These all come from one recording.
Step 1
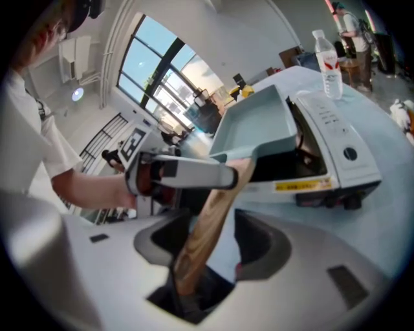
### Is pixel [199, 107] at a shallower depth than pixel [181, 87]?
yep

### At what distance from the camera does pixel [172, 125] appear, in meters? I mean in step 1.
That's 4.47 metres.

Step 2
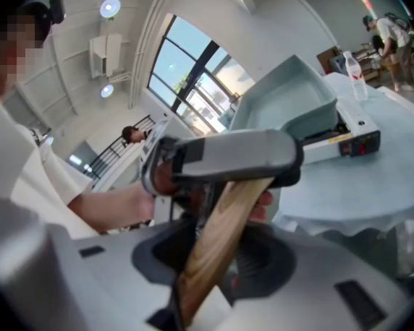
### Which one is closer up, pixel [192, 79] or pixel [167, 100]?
That would be pixel [192, 79].

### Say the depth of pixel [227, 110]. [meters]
The depth is 2.87 metres.

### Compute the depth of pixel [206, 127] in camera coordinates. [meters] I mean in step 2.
That's 4.79 metres.

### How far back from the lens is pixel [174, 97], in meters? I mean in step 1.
Depth: 3.27 metres.

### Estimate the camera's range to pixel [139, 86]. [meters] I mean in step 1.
Somewhere near 3.01 metres.

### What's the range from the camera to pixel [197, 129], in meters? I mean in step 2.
Depth: 5.07 metres.

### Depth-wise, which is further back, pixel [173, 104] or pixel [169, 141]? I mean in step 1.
I think pixel [169, 141].

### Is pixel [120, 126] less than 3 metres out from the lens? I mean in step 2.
nope

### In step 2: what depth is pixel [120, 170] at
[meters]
Estimated at 4.25 metres.

